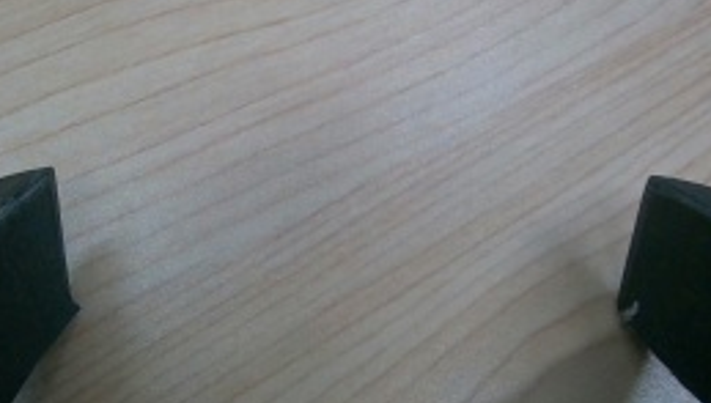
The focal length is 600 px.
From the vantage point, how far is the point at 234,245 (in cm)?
10.1

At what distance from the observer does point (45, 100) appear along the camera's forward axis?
107mm

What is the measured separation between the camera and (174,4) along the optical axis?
119 mm

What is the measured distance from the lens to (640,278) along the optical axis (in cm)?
9.0

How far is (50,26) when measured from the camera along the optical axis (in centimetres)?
11.3

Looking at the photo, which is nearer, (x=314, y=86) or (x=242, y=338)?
(x=242, y=338)

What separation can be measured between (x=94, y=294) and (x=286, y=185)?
0.04 meters

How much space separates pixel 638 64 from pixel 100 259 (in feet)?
0.36

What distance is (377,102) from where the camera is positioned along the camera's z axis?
115 mm

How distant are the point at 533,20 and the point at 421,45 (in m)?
0.03

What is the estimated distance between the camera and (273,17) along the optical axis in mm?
120

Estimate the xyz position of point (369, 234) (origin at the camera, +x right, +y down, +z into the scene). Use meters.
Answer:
(0.002, 0.006, 0.104)

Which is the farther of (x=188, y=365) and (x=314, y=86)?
(x=314, y=86)

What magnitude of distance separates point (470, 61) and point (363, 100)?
24 millimetres

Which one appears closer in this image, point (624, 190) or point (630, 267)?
point (630, 267)

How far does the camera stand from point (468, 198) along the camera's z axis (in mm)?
109

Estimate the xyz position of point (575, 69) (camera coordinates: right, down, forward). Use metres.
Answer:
(0.043, -0.026, 0.123)

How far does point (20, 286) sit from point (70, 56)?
58 millimetres

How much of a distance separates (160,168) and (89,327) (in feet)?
0.10

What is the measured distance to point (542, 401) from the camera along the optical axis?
0.10 m

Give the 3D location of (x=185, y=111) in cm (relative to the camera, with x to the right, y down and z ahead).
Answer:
(-3.2, -1.7, 10.9)
